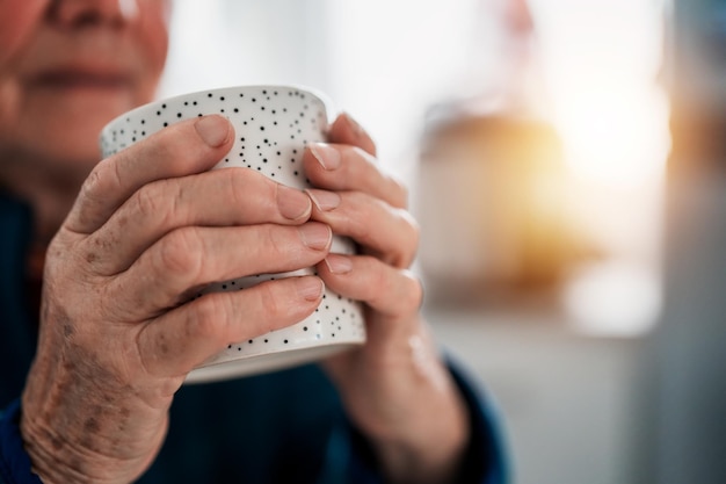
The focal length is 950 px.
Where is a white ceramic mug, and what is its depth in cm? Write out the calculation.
Pixel: (281, 160)
Opposite edges: (223, 88), (304, 362)
Size in pixels = sqrt((304 - 223)**2 + (362 - 88)**2) = 286 px
Actual size ~ 10.2 cm
Depth = focal length * actual size / size in pixels = 950 * 10.2 / 286 = 33.9 cm
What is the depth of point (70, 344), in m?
0.34
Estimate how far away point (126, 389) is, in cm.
34.2
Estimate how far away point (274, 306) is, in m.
0.32
